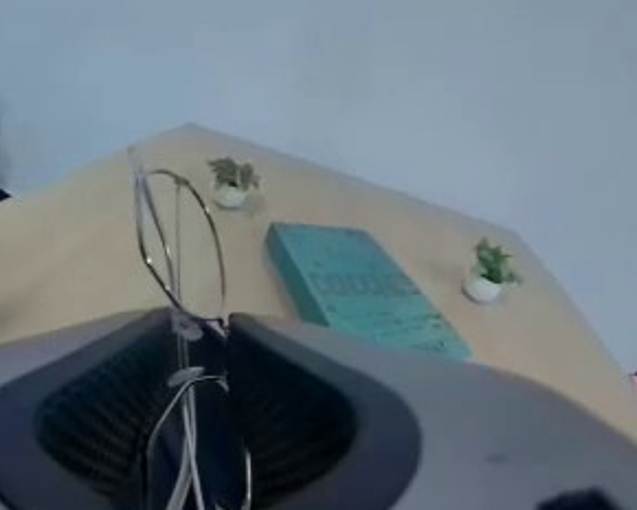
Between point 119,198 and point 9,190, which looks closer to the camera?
point 119,198

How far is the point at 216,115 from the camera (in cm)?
90.2

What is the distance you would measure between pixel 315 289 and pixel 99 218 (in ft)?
0.957

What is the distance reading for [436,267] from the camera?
0.638 metres

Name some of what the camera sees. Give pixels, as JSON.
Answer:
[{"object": "glasses", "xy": [183, 227]}]

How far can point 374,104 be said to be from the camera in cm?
87.9

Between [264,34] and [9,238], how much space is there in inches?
32.46

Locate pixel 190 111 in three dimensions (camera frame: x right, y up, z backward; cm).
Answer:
(-38.3, 43.8, -89.9)

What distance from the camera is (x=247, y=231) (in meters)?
0.504

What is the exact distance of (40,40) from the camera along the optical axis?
2.501 ft

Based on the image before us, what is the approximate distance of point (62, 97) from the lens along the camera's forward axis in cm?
88.2

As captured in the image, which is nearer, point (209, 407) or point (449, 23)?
point (209, 407)

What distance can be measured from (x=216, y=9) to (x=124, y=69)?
388 millimetres

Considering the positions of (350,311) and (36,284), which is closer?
(36,284)

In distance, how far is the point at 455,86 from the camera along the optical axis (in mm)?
850

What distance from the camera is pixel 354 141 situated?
0.934 metres

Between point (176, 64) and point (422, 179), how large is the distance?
2.694ft

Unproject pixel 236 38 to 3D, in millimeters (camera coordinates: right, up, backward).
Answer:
(-202, 607, -784)
